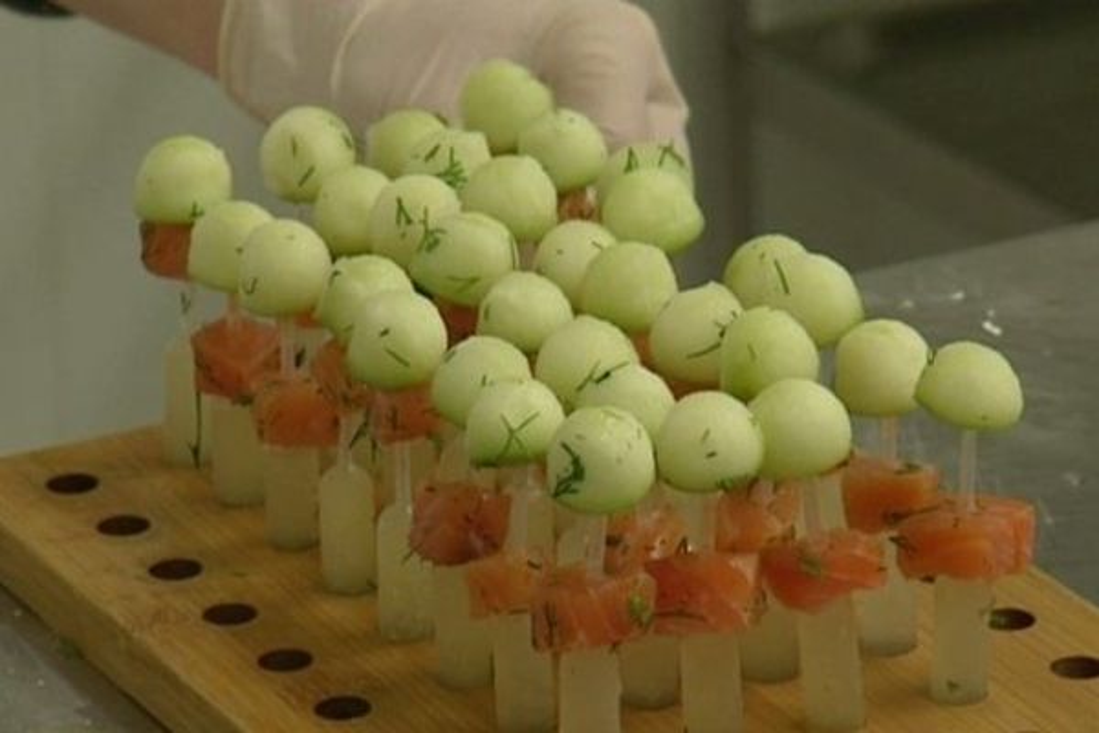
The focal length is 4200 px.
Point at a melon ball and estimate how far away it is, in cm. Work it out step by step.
Location: (599, 460)
Opposite edges: (555, 499), (641, 426)
Size in pixels = √((641 − 555)² + (499 − 426)²) = 113 px
True size ≈ 2.5 cm
Depth = focal length × true size ÷ size in pixels = 4200 × 2.5 ÷ 113 = 92.9 cm
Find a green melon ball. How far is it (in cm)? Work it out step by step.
Location: (971, 387)
Opposite edges: (924, 371), (1021, 405)
Size in pixels = √((1021 − 924)² + (405 − 371)²) = 103 px
True size ≈ 2.4 cm
Depth = focal length × true size ÷ size in pixels = 4200 × 2.4 ÷ 103 = 97.9 cm
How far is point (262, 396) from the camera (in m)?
1.068
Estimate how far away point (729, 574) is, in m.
0.960
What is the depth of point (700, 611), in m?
0.959
